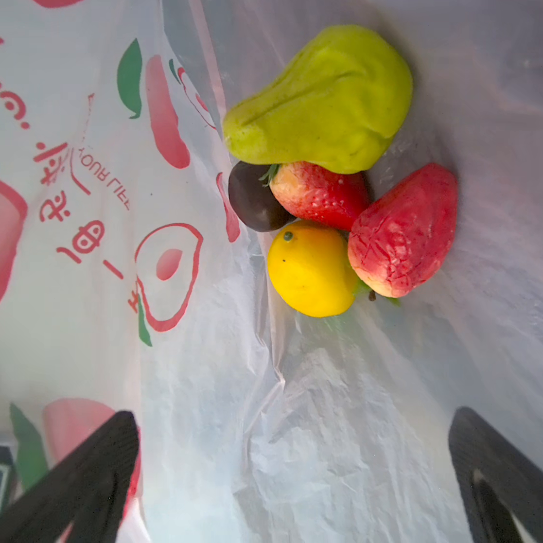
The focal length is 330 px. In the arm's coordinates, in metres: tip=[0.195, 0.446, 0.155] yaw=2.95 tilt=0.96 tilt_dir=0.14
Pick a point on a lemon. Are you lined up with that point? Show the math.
Lemon: pixel (312, 274)
Going straight down, the gripper lands at: (504, 238)
Error right in the picture ≈ -0.078 m
Error up in the picture ≈ -0.060 m
Picture right, in the arm's axes = (cos(yaw), sin(yaw)) = (cos(2.95), sin(2.95)) = (-0.982, 0.190)
Picture up, in the arm's axes = (-sin(yaw), cos(yaw)) = (-0.190, -0.982)
Move = error right × picture right + error up × picture up = -0.078 × (-0.982, 0.190) + (-0.060) × (-0.190, -0.982) = (0.088, 0.044) m
New position = tip + move = (0.195, 0.446) + (0.088, 0.044) = (0.283, 0.490) m
Length of the move = √(0.088² + 0.044²) = 0.098 m
Lined up (within 0.02 m)? 0.098 ≥ 0.02, so no
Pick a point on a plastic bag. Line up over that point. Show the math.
Plastic bag: pixel (292, 412)
Going straight down, the gripper lands at: (504, 238)
Error right in the picture ≈ -0.065 m
Error up in the picture ≈ -0.205 m
Picture right, in the arm's axes = (cos(yaw), sin(yaw)) = (cos(2.95), sin(2.95)) = (-0.982, 0.190)
Picture up, in the arm's axes = (-sin(yaw), cos(yaw)) = (-0.190, -0.982)
Move = error right × picture right + error up × picture up = -0.065 × (-0.982, 0.190) + (-0.205) × (-0.190, -0.982) = (0.103, 0.189) m
New position = tip + move = (0.195, 0.446) + (0.103, 0.189) = (0.298, 0.635) m
Length of the move = √(0.103² + 0.189²) = 0.215 m
Lined up before moving (within 0.02 m)? 0.215 ≥ 0.02, so no
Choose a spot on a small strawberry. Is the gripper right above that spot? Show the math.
Small strawberry: pixel (322, 195)
Going straight down, the gripper lands at: (504, 238)
Error right in the picture ≈ -0.092 m
Error up in the picture ≈ -0.016 m, ignoring height (the point only appears above the landing spot because of the viewpoint)
Picture right, in the arm's axes = (cos(yaw), sin(yaw)) = (cos(2.95), sin(2.95)) = (-0.982, 0.190)
Picture up, in the arm's axes = (-sin(yaw), cos(yaw)) = (-0.190, -0.982)
Move = error right × picture right + error up × picture up = -0.092 × (-0.982, 0.190) + (-0.016) × (-0.190, -0.982) = (0.093, -0.002) m
New position = tip + move = (0.195, 0.446) + (0.093, -0.002) = (0.288, 0.444) m
Length of the move = √(0.093² + (-0.002)²) = 0.093 m
Lined up (within 0.02 m)? 0.093 ≥ 0.02, so no
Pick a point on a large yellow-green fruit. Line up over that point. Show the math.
Large yellow-green fruit: pixel (328, 114)
Going straight down, the gripper lands at: (504, 238)
Error right in the picture ≈ -0.075 m
Error up in the picture ≈ 0.041 m
Picture right, in the arm's axes = (cos(yaw), sin(yaw)) = (cos(2.95), sin(2.95)) = (-0.982, 0.190)
Picture up, in the arm's axes = (-sin(yaw), cos(yaw)) = (-0.190, -0.982)
Move = error right × picture right + error up × picture up = -0.075 × (-0.982, 0.190) + 0.041 × (-0.190, -0.982) = (0.066, -0.055) m
New position = tip + move = (0.195, 0.446) + (0.066, -0.055) = (0.261, 0.391) m
Length of the move = √(0.066² + (-0.055)²) = 0.086 m
Lined up before moving (within 0.02 m)? 0.086 ≥ 0.02, so no
